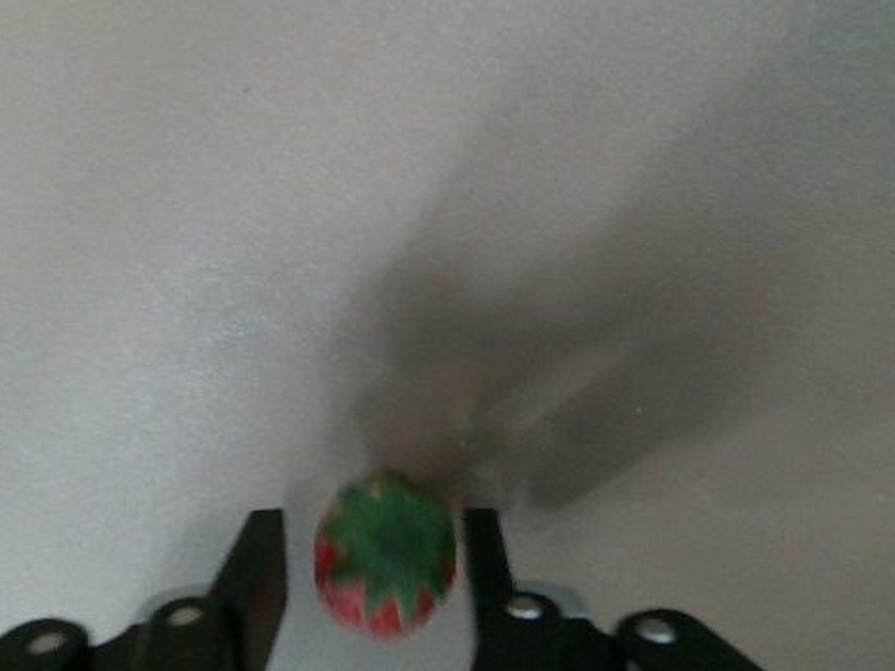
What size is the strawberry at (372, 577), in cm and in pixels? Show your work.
Physical size ≈ 3.0 cm
Edges: (344, 624), (424, 491)
Size in the image = √((424 - 344)² + (624 - 491)²) = 155 px
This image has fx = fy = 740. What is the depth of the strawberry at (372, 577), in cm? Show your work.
Depth = focal length × physical size / size in the image = 740 × 3.0 / 155 = 14.3 cm
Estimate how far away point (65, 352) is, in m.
0.175
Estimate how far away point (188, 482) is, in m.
0.181
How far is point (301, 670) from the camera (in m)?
0.194
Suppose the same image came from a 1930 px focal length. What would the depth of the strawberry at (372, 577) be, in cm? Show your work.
Depth = focal length × physical size / size in the image = 1930 × 3.0 / 155 = 37.4 cm
